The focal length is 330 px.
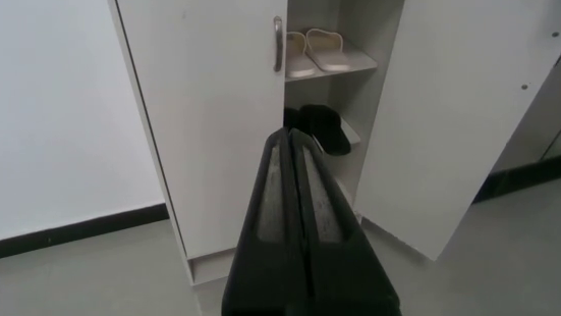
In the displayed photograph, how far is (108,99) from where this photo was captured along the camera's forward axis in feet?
2.34

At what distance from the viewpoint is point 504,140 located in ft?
1.95

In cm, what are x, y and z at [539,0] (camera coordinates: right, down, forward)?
(34.9, -21.3, 46.9)

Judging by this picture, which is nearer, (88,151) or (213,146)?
(213,146)

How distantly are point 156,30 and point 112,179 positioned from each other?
55.9 centimetres

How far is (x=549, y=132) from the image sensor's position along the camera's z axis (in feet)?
3.47

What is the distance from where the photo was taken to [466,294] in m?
0.89

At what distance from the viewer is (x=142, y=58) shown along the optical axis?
1.407 feet

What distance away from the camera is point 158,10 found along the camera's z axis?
0.40m

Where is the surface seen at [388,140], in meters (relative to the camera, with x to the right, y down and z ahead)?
(0.221, -0.037, 0.704)

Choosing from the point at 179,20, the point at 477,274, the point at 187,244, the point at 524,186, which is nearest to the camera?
the point at 179,20

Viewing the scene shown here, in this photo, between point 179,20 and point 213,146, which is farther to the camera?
point 213,146

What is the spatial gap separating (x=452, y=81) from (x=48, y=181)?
90.6 cm

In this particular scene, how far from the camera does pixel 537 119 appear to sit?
38.09 inches

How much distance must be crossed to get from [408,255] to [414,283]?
8.1 cm

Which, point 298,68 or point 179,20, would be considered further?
point 298,68

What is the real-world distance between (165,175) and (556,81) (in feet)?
3.23

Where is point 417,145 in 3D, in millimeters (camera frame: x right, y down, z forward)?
(271, -26, 680)

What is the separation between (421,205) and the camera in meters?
0.76

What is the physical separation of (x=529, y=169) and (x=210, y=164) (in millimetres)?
1137

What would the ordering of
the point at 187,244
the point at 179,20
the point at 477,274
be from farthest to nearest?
the point at 477,274
the point at 187,244
the point at 179,20

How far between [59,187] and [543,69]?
1.01m

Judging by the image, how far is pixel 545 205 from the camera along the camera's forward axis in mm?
1111
